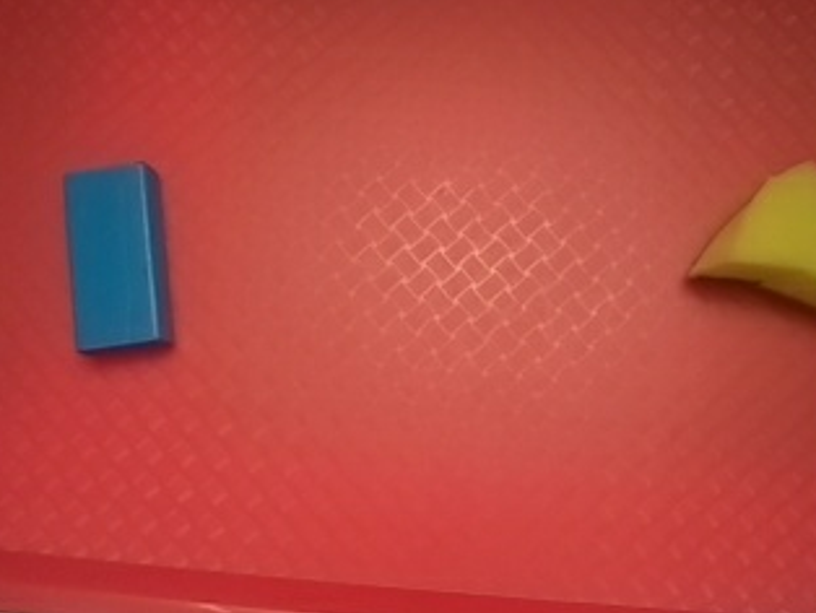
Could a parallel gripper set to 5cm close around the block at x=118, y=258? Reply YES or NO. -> YES
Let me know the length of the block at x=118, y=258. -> 6.3cm
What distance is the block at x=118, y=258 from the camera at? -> 28.3cm
